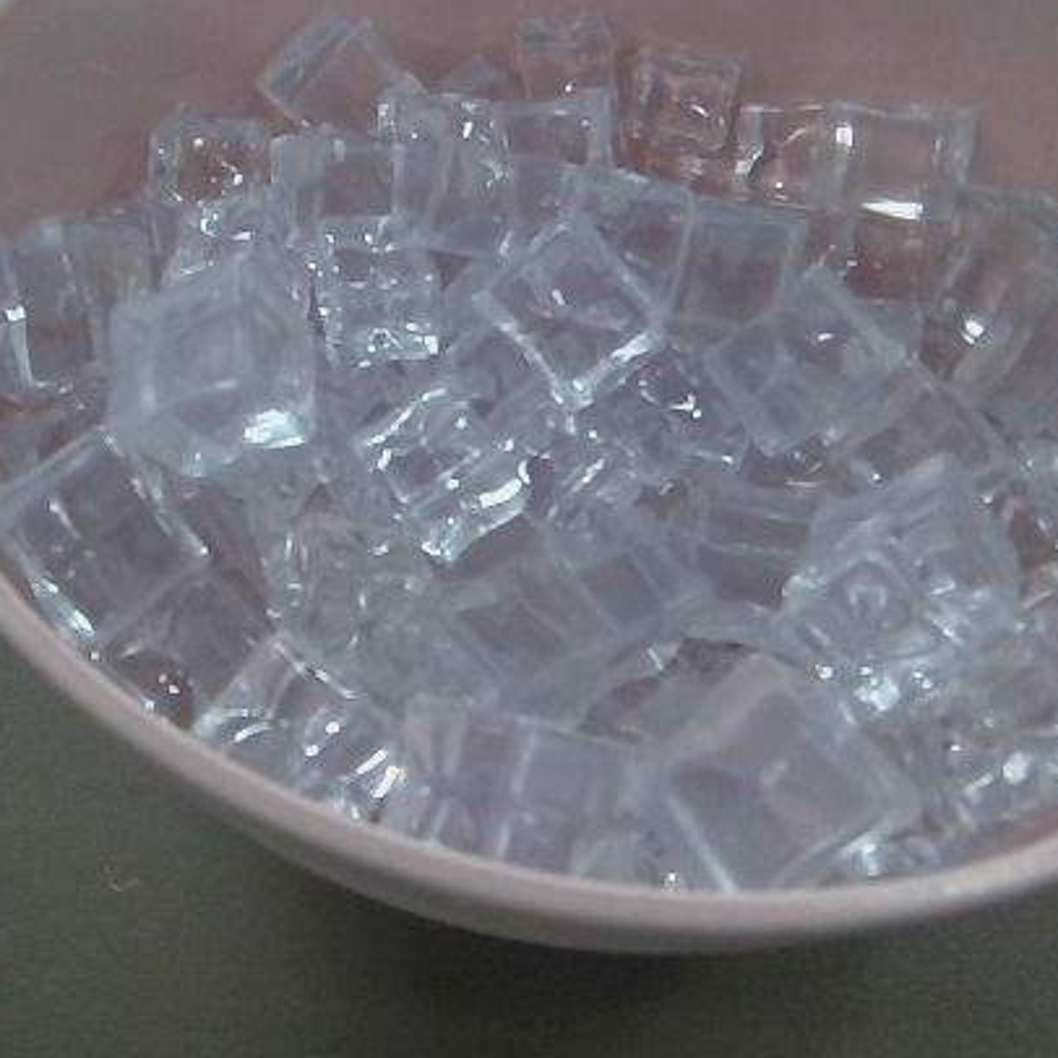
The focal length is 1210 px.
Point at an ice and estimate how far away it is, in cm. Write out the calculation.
Pixel: (212, 353)
Endpoints: (111, 404), (313, 333)
Span in pixels = √((313 − 111)² + (404 − 333)²) = 214 px
Real span ≈ 3.2 cm
Depth = focal length × real span ÷ span in pixels = 1210 × 3.2 ÷ 214 = 18.1 cm
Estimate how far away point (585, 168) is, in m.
0.217
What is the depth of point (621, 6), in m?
0.247
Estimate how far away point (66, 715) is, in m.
0.217
